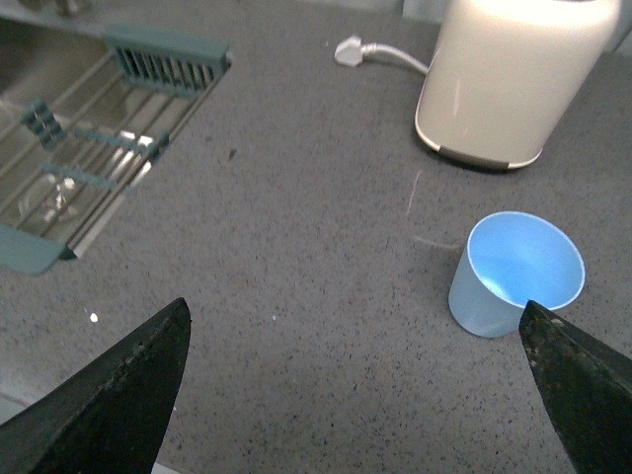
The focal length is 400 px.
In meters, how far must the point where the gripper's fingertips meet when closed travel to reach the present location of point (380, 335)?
0.23

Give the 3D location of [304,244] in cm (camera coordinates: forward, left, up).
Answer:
(37.3, 1.0, -0.2)

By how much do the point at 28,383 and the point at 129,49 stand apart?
489mm

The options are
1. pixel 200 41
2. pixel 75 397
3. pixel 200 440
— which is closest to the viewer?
pixel 75 397

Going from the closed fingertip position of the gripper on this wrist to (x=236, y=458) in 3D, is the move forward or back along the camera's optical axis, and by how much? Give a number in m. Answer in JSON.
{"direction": "forward", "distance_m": 0.171}

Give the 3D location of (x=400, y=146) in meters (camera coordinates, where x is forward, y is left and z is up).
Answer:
(0.445, -0.096, 0.108)

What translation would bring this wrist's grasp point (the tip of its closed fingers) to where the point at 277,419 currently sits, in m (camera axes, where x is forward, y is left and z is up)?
(0.186, 0.038, -0.111)

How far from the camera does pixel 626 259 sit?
1.200 feet

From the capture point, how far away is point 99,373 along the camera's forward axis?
7.1 centimetres

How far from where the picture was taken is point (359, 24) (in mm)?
597

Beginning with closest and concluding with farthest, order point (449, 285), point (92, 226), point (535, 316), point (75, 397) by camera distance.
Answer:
point (75, 397) < point (535, 316) < point (449, 285) < point (92, 226)

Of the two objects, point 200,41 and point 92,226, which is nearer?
point 92,226

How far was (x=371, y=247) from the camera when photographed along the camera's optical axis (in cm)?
37.1

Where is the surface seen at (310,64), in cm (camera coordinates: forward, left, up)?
(53.8, 0.7, 24.4)

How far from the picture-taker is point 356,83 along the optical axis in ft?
1.68

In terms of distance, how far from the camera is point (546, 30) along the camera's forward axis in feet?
0.98

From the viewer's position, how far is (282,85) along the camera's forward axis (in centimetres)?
51.2

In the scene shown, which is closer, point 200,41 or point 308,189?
point 308,189

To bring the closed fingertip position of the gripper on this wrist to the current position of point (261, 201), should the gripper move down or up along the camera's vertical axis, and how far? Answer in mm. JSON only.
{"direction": "up", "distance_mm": 60}

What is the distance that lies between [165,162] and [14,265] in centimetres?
17.4

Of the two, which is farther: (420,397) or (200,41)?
(200,41)

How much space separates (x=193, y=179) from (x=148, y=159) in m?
0.10

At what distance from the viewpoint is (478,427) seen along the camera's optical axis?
0.943ft

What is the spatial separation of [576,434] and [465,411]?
235 mm

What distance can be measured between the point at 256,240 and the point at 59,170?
29.5 centimetres

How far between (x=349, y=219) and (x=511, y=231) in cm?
14.7

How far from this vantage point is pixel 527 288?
0.31 m
